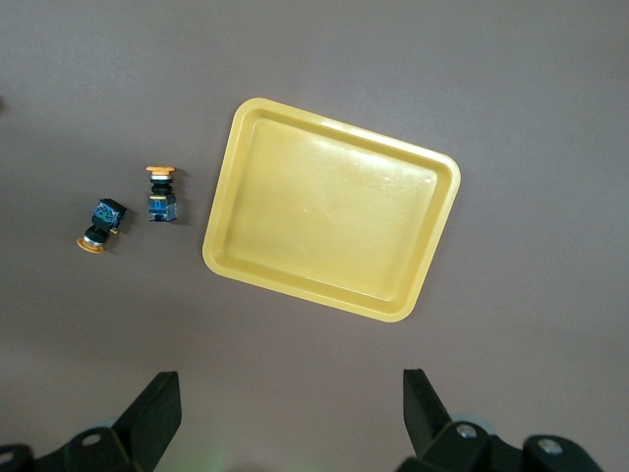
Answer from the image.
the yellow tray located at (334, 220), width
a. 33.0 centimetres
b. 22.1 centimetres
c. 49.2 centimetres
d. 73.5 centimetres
a
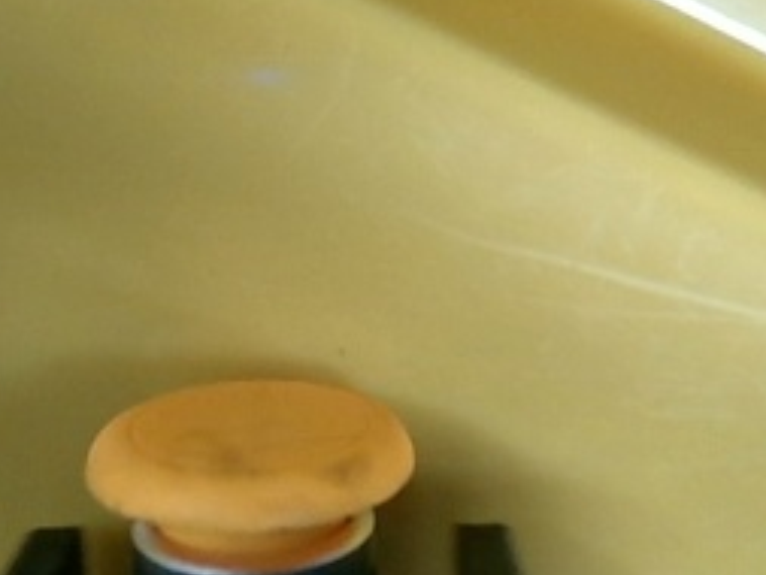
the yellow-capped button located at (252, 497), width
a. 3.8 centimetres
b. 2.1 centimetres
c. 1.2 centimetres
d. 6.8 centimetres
a
